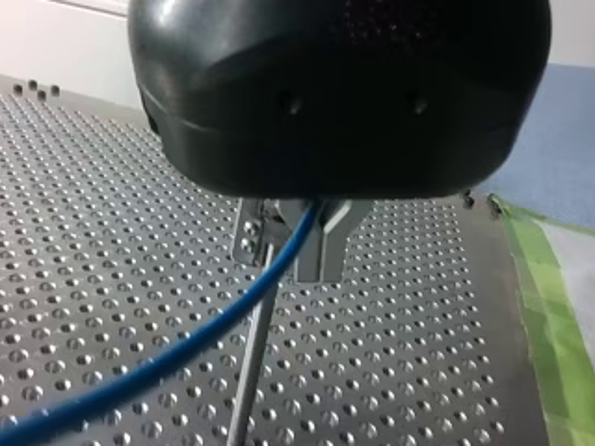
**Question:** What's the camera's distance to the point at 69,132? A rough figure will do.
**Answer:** 57 centimeters.

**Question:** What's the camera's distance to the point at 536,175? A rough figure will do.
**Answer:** 75 centimeters.

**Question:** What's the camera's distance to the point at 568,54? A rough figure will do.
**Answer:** 108 centimeters.

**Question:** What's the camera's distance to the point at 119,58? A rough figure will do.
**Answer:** 113 centimeters.

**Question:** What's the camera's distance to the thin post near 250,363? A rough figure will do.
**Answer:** 23 centimeters.

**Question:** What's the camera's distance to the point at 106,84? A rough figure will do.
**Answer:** 116 centimeters.

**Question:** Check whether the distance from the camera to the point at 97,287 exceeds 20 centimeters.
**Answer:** Yes.

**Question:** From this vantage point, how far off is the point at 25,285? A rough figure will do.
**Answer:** 33 centimeters.

